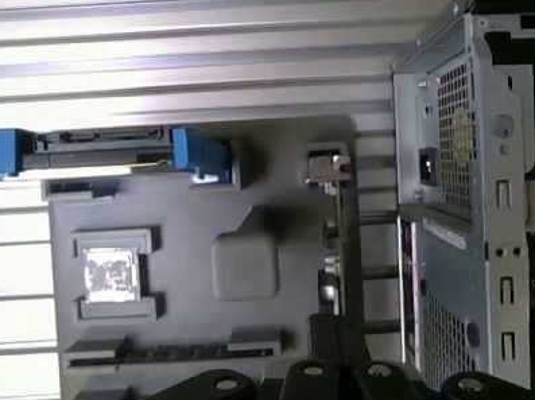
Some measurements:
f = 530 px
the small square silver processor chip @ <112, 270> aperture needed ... 4 cm.
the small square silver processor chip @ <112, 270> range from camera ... 36 cm.
